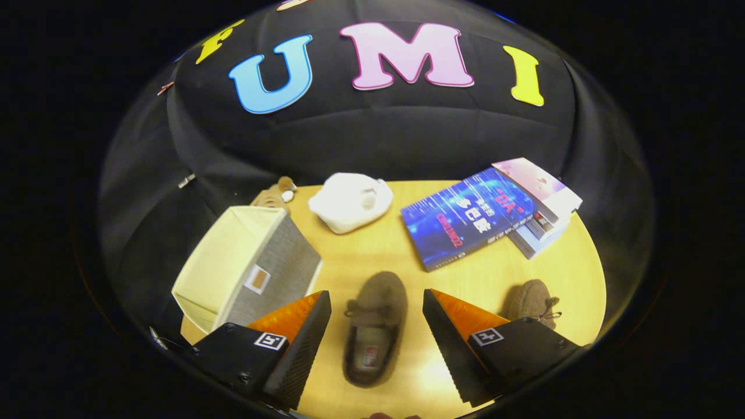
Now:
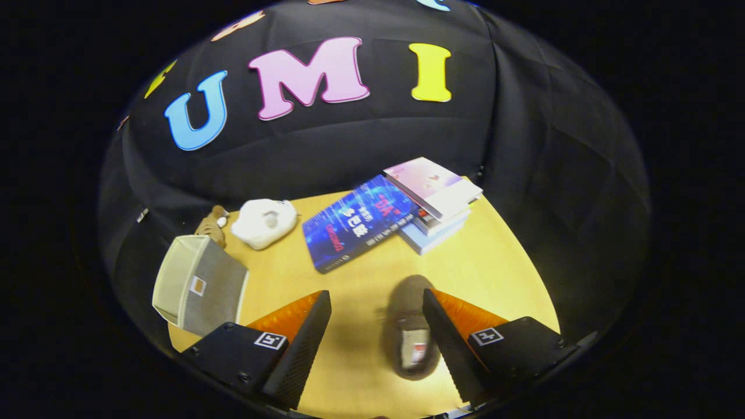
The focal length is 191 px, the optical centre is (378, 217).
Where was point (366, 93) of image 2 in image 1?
[471, 82]
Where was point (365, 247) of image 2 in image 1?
[481, 245]
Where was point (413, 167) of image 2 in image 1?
[519, 166]
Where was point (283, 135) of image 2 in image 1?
[379, 108]
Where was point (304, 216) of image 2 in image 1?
[399, 202]
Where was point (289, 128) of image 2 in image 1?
[386, 102]
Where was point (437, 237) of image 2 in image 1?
[546, 243]
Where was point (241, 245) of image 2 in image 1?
[314, 226]
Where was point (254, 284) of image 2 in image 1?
[328, 275]
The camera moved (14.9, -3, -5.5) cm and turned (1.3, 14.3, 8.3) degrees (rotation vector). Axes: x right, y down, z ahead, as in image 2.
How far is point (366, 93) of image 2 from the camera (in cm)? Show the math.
In image 1: (471, 82)
Lens distortion: too large to triangulate
Depth by eye ≈ 49.3 cm
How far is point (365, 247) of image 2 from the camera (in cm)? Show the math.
In image 1: (481, 245)
Lens distortion: too large to triangulate
Depth by eye ≈ 41.3 cm
